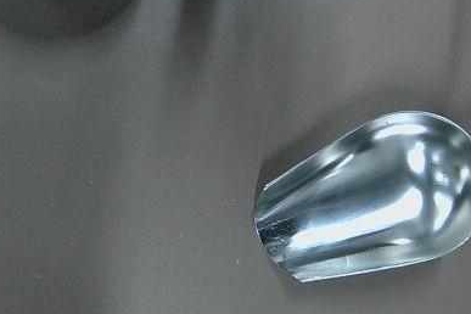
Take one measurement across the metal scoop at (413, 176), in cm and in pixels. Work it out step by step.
True size ~ 9.7 cm
Opposite edges: (400, 112), (431, 259)
Size in the image = sqrt((431 - 400)**2 + (259 - 112)**2) = 150 px
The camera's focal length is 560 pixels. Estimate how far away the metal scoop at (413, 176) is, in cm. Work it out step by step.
Depth = focal length * true size / size in the image = 560 * 9.7 / 150 = 36.2 cm
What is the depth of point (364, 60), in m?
0.402
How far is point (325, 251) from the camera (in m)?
0.374
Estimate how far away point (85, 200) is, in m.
0.388
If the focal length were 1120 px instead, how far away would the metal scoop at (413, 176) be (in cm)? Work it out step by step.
Depth = focal length * true size / size in the image = 1120 * 9.7 / 150 = 72.4 cm
